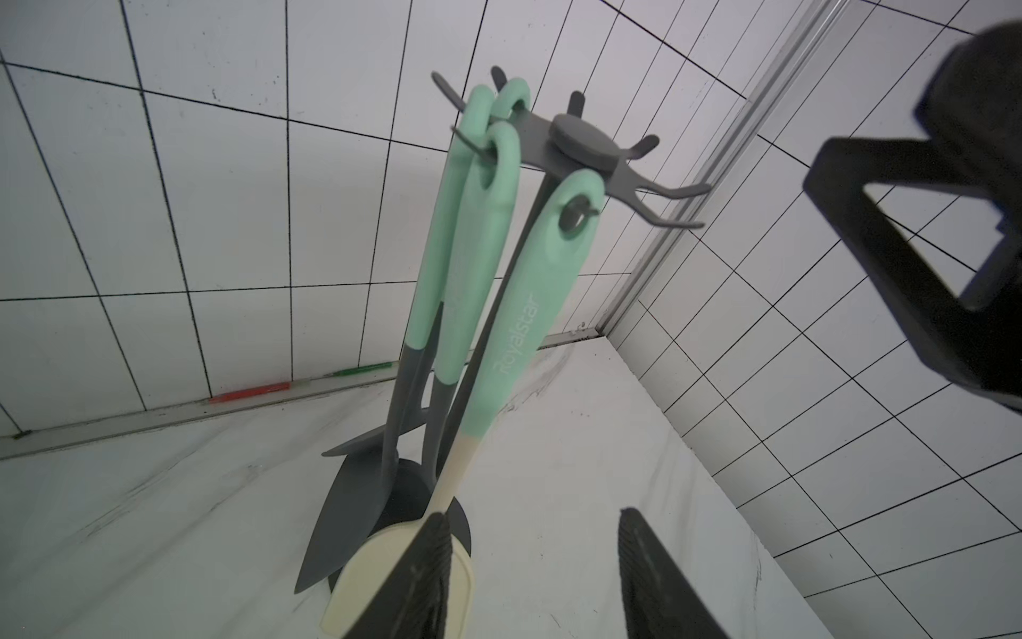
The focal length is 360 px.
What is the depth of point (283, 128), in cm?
28.7
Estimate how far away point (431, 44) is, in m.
0.296
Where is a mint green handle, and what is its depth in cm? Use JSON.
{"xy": [555, 251], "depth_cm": 10.8}
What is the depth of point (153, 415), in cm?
35.7
